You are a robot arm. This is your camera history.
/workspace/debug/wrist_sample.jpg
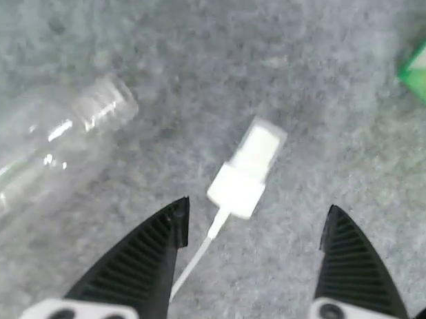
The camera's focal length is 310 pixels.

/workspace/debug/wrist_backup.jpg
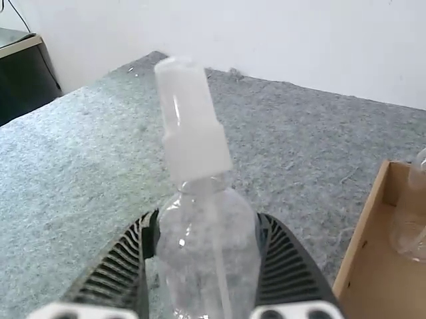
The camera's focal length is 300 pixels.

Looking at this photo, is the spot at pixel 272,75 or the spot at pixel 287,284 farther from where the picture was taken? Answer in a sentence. Looking at the spot at pixel 272,75 and the spot at pixel 287,284, the one further back is the spot at pixel 272,75.
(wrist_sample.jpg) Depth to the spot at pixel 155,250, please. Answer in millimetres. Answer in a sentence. The range from the camera to the spot at pixel 155,250 is 102 millimeters.
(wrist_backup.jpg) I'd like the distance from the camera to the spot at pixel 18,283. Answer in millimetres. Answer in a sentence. The distance between the camera and the spot at pixel 18,283 comes out to 294 millimeters.
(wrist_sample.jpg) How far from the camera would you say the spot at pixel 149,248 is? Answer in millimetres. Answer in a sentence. The camera sees the spot at pixel 149,248 at a depth of 102 millimeters.
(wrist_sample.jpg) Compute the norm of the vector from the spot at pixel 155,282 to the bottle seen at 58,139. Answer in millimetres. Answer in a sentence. The spot at pixel 155,282 and the bottle seen at 58,139 are 111 millimeters apart.
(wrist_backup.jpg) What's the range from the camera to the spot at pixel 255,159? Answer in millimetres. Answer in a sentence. The spot at pixel 255,159 has a depth from the camera of 390 millimeters.
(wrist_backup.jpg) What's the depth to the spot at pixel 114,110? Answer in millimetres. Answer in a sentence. The z-distance from the camera to the spot at pixel 114,110 is 510 millimeters.
